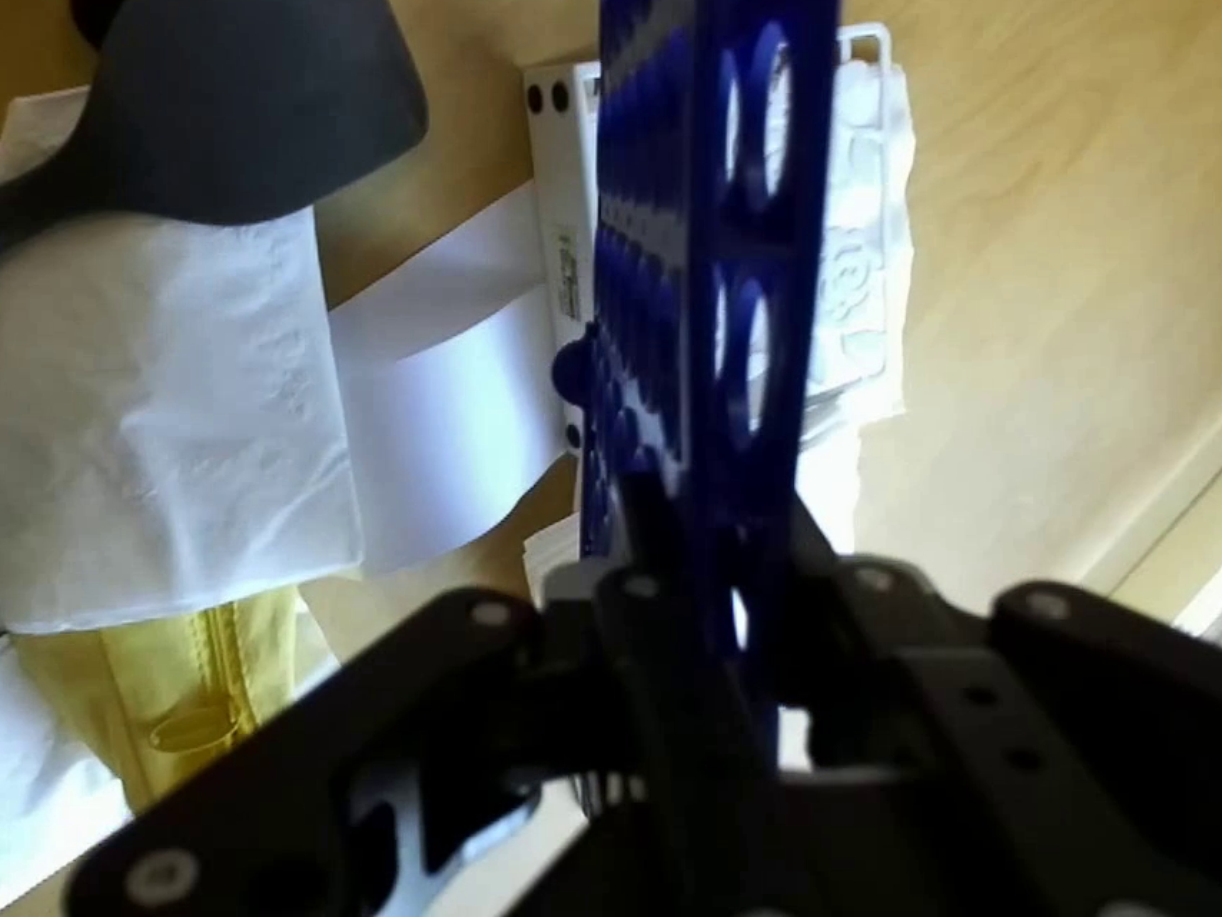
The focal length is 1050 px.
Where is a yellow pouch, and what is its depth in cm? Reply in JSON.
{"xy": [163, 690], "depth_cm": 33.6}
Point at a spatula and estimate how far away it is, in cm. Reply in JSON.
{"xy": [253, 103], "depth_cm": 32.9}
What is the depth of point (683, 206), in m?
0.126
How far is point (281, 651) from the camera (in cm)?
35.6
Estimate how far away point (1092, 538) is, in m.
0.642
